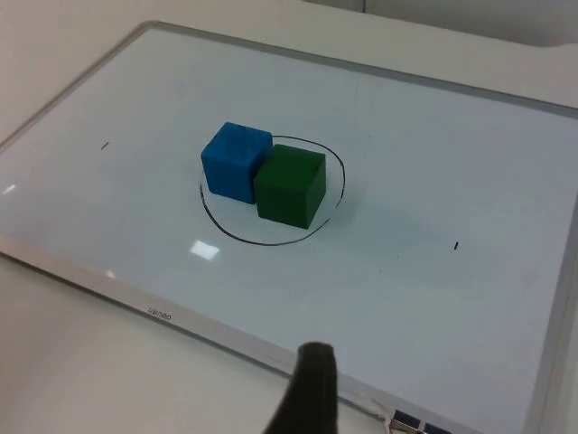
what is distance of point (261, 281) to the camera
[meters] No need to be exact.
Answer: The depth is 0.46 m.
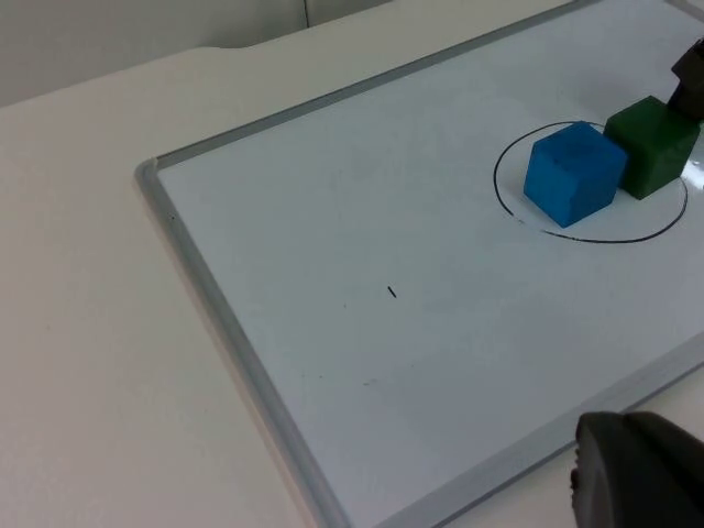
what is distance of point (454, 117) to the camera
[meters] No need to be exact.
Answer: The depth is 0.62 m.
